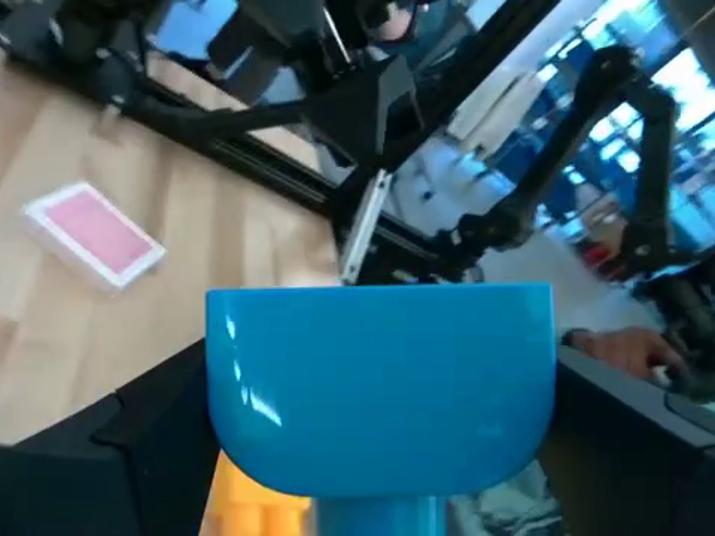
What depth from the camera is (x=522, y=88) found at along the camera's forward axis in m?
2.950

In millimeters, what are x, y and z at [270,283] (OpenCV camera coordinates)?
(-93, 17, 509)

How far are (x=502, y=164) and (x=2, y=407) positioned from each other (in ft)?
13.667

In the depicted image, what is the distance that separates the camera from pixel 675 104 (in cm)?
62.5

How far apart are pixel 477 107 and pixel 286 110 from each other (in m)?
2.717

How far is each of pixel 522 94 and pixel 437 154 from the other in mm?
1019

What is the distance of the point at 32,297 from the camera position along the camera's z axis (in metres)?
0.326

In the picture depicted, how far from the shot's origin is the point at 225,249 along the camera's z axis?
0.497 m

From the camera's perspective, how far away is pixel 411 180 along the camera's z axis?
3.443 m

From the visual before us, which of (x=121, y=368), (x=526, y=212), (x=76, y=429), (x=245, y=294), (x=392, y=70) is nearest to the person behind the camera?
(x=76, y=429)

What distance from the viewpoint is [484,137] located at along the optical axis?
10.246 ft

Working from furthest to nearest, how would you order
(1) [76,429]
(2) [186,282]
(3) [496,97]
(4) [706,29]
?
(4) [706,29]
(3) [496,97]
(2) [186,282]
(1) [76,429]

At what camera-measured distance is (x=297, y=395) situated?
0.276 feet

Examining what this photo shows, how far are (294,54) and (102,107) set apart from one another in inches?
14.25

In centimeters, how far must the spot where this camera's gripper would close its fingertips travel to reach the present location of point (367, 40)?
19.0

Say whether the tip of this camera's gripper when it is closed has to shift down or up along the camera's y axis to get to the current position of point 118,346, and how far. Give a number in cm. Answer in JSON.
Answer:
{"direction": "down", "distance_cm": 3.8}

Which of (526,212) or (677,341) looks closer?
(677,341)

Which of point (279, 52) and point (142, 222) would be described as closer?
point (279, 52)

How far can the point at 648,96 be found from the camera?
0.639 m

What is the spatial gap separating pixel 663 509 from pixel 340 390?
0.162 ft

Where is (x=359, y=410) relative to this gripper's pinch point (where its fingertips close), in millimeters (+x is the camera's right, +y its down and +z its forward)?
(-5, 5, -25)

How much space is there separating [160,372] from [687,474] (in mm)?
78

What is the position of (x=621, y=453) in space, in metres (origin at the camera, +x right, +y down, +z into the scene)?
(0.040, 0.028, 0.074)

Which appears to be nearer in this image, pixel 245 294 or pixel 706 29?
pixel 245 294

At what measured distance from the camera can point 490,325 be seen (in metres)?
0.086

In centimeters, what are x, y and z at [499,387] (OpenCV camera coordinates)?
(2.5, 2.1, 8.5)

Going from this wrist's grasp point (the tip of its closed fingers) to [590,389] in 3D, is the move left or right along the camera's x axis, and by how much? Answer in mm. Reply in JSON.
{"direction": "right", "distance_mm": 33}
